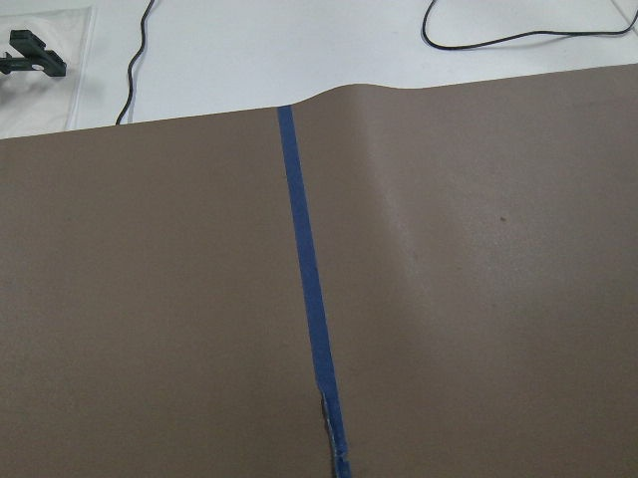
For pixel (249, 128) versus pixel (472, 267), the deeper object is pixel (249, 128).
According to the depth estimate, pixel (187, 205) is 29.3 cm from the camera.
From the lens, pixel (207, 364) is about 24.4 cm away.
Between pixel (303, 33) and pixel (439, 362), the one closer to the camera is pixel (439, 362).
